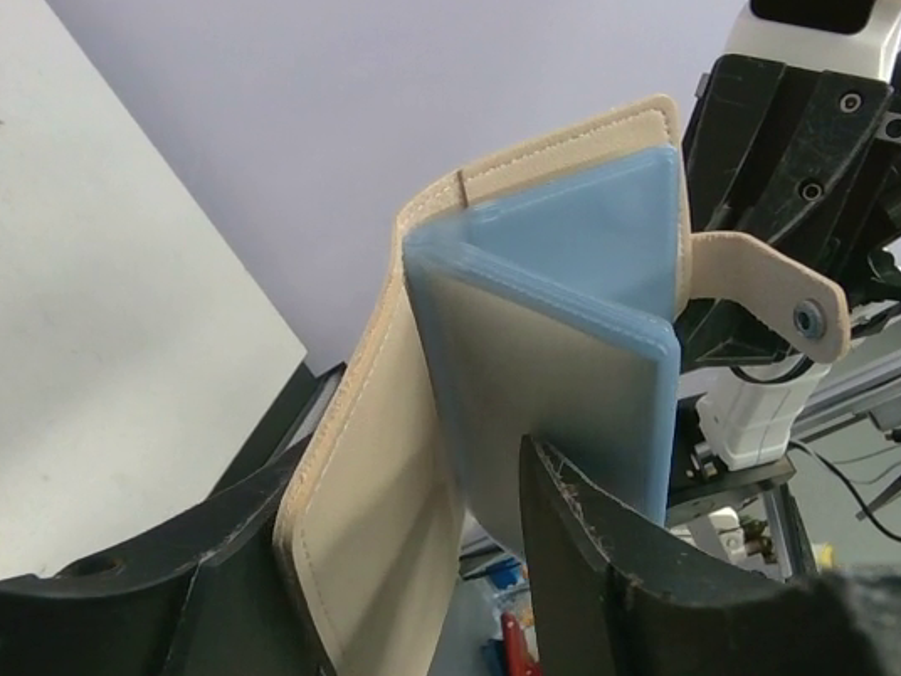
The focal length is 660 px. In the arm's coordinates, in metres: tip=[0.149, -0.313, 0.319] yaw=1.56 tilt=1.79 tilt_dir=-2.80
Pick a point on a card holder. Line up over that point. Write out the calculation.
Card holder: pixel (543, 288)
Spot straight below the gripper: (429, 446)
Gap right in the image ~ -0.024 m (measured in the arm's xy plane; from this camera angle, the point appears right of the landing spot)
Gap up in the image ~ -0.013 m (measured in the arm's xy plane; from this camera angle, the point appears above the landing spot)
Image right, in the arm's axes = (cos(yaw), sin(yaw)) = (cos(1.56), sin(1.56)) = (0.011, 1.000)
Image up, in the arm's axes = (-sin(yaw), cos(yaw)) = (-1.000, 0.011)
Move = gap right * image right + gap up * image up = -0.024 * (0.011, 1.000) + (-0.013) * (-1.000, 0.011) = (0.013, -0.024) m
Target = tip + move = (0.149, -0.313) + (0.013, -0.024) = (0.162, -0.337) m
Length of the move = sqrt(0.013**2 + (-0.024)**2) = 0.027 m
Lined up to begin with (within 0.02 m)? 0.027 >= 0.02, so no
